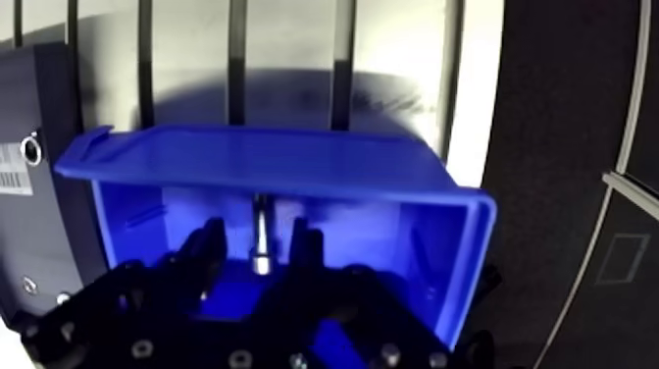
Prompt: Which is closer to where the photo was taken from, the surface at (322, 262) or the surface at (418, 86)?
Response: surface at (322, 262)

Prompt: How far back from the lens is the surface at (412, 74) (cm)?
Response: 16.5

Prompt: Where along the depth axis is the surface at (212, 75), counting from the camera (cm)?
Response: 16.9

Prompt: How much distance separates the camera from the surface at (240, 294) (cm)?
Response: 19.4

